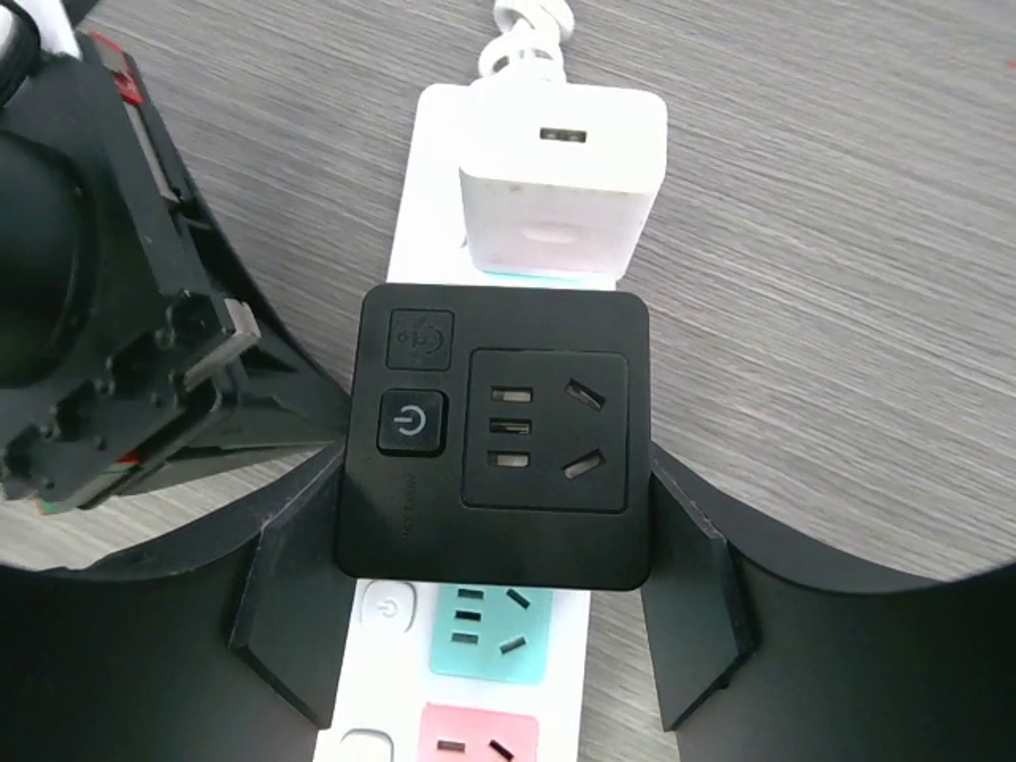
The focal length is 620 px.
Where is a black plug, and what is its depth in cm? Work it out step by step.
Position in the image: (499, 448)
Endpoints: (351, 430), (648, 442)
Size in the image = √((648 - 351)² + (442 - 430)²) = 297 px
Real size ≈ 5.6 cm
Distance = focal length · real size / size in the image = 620 · 5.6 / 297 = 11.7 cm
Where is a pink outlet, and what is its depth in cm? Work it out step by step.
Position in the image: (456, 734)
Endpoints: (421, 733), (537, 733)
Size in the image = 537 - 421 = 116 px
Real size ≈ 3.1 cm
Distance = focal length · real size / size in the image = 620 · 3.1 / 116 = 16.6 cm
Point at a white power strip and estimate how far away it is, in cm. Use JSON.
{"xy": [389, 683], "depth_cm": 16.7}
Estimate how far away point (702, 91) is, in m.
0.27
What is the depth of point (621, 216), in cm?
16.9
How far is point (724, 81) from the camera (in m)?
0.27
